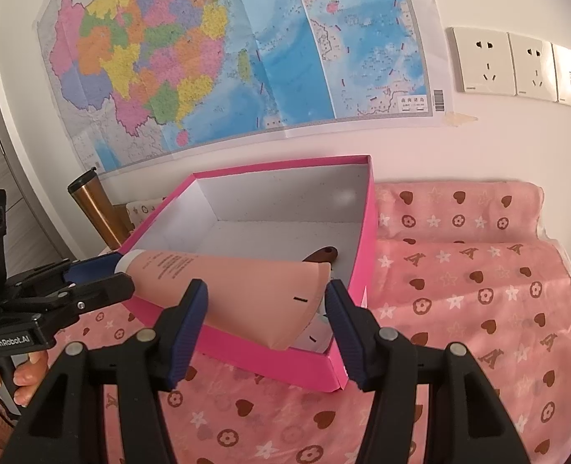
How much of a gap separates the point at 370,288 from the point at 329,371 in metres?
0.145

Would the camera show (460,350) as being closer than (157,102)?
Yes

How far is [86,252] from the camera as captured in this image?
1142 millimetres

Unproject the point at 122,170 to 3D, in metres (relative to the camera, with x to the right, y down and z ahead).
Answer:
(-0.411, -0.154, 0.539)

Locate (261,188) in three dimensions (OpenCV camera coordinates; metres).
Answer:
(-0.036, -0.066, 0.381)

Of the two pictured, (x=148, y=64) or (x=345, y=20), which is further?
(x=148, y=64)

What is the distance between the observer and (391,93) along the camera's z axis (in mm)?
264

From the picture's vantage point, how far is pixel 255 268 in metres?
0.130

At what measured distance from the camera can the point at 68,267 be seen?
159mm

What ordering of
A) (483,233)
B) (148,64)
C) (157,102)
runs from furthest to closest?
(157,102) → (148,64) → (483,233)

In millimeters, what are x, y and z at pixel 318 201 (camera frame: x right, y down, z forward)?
(47, -43, 361)

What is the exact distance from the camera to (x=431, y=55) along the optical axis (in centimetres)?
21.1

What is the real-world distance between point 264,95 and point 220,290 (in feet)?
0.967

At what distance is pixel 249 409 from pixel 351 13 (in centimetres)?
44.0

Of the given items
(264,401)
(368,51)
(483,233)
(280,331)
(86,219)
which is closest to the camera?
(280,331)

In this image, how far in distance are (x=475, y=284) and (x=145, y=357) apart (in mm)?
310

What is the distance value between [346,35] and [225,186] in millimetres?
291

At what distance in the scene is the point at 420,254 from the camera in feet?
0.967

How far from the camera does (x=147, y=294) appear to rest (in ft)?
0.503

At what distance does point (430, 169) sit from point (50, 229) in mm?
1664

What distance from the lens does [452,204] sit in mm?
294

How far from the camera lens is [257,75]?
0.303m

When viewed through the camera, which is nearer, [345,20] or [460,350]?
[460,350]
